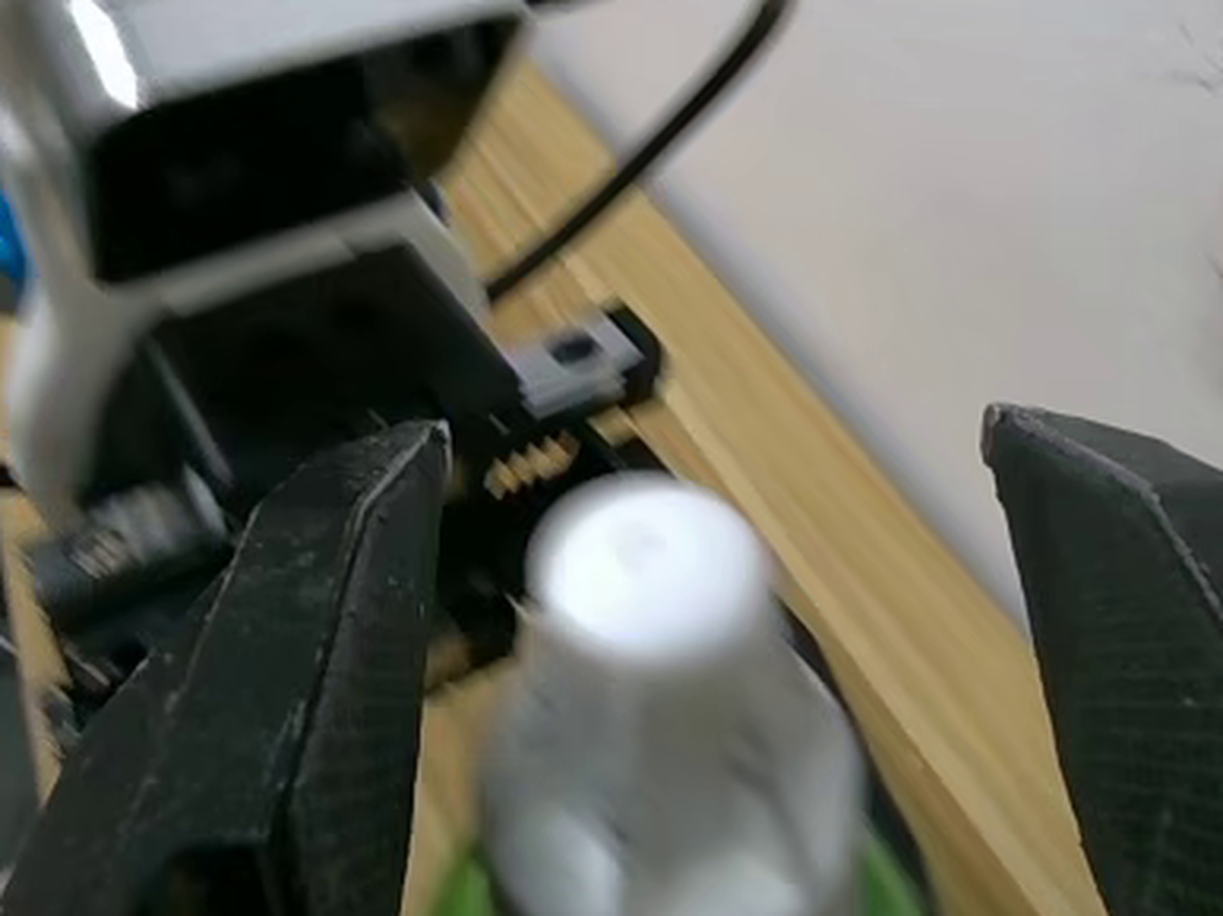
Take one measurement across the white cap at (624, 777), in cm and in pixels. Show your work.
Actual size ≈ 2.7 cm
Endpoints: (485, 777), (861, 777)
Size in the image = 861 - 485 = 376 px
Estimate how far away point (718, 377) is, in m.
0.47
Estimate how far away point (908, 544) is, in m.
0.42
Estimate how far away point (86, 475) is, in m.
0.16
